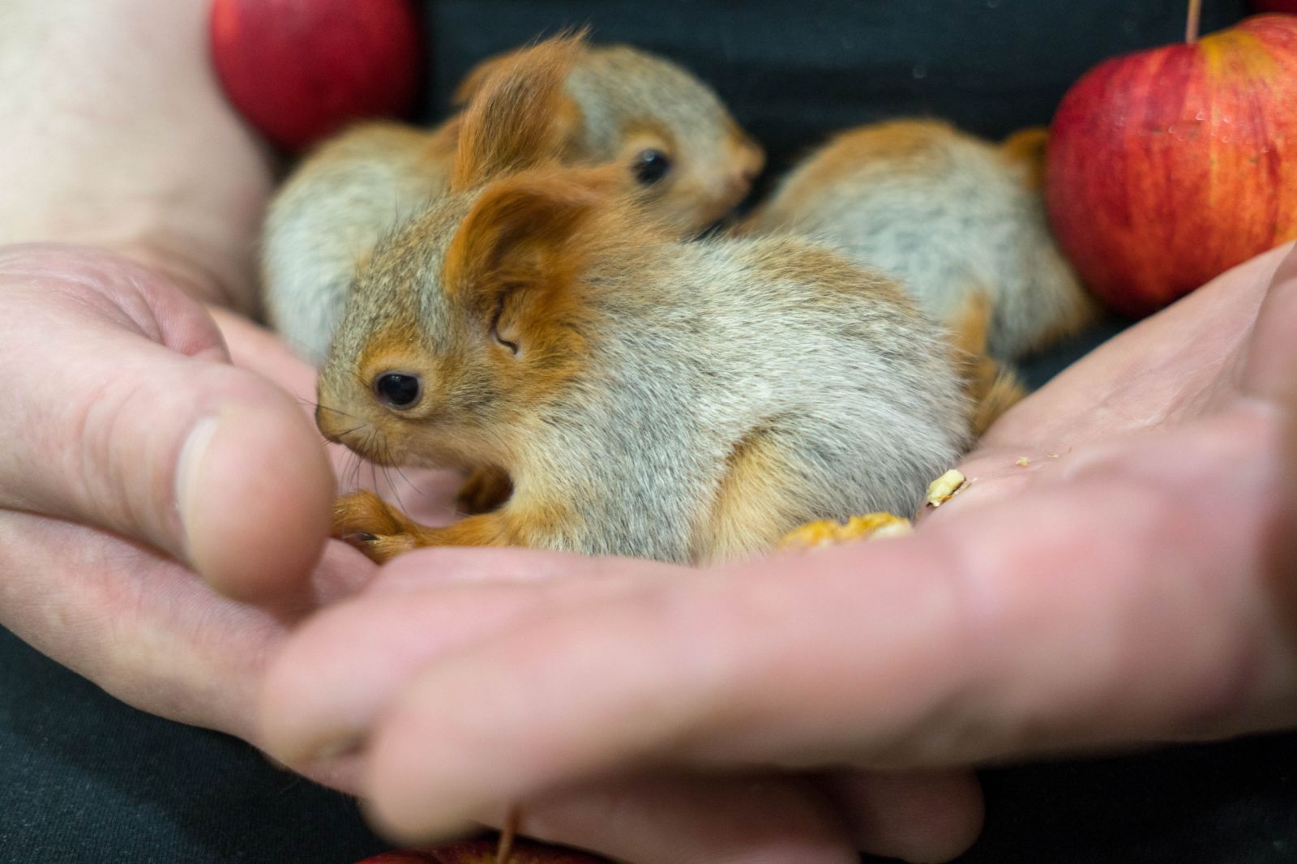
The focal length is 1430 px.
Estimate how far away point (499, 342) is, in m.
0.196
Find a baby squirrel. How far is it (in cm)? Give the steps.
Position in the image: (622, 363)
Endpoints: (348, 306), (965, 431)
Size in pixels = √((965 − 348)² + (431 − 306)²) = 630 px
True size ≈ 8.5 cm
Depth = focal length × true size ÷ size in pixels = 1430 × 8.5 ÷ 630 = 19.3 cm
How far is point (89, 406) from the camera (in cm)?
15.6
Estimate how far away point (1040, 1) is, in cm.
25.2
